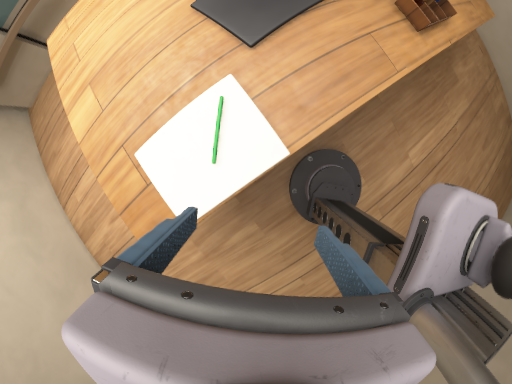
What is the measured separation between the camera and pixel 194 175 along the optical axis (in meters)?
0.455

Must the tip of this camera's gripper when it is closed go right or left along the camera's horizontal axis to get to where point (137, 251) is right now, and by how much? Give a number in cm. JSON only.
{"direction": "left", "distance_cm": 7.1}

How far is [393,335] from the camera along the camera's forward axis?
1.81 inches

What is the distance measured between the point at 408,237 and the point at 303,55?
0.460 meters

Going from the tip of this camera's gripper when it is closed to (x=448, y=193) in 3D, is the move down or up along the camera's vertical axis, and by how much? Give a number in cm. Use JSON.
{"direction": "up", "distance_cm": 3.5}

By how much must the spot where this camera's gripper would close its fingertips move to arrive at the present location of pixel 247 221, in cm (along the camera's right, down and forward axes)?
(-5.6, 15.2, 105.7)

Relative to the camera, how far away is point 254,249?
4.267 feet

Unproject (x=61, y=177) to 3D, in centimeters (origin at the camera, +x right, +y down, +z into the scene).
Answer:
(-182.8, -13.6, 122.4)

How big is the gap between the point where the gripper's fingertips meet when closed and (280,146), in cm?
27.9

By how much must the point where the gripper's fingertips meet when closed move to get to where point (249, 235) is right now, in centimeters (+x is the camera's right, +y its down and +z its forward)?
(-4.4, 24.8, 107.6)

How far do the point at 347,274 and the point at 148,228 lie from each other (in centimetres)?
52.3

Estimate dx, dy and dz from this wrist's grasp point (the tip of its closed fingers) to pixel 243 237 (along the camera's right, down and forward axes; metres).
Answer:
(-0.084, 0.263, 1.079)

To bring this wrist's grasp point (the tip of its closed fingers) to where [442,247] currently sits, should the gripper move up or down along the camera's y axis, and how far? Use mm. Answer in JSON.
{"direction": "down", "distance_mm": 48}

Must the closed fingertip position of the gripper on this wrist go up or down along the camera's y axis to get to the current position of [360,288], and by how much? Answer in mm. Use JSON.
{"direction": "down", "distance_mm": 23}

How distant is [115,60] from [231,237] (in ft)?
3.801

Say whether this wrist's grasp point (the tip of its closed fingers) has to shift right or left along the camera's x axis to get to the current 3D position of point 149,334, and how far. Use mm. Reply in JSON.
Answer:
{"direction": "left", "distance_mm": 32}

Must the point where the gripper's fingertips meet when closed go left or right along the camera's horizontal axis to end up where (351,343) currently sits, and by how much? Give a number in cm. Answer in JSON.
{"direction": "right", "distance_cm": 2.9}

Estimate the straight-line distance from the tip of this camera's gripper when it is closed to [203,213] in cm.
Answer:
29.9

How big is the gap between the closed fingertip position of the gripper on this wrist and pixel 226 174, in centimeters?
27.0

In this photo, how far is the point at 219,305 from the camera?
0.061 metres
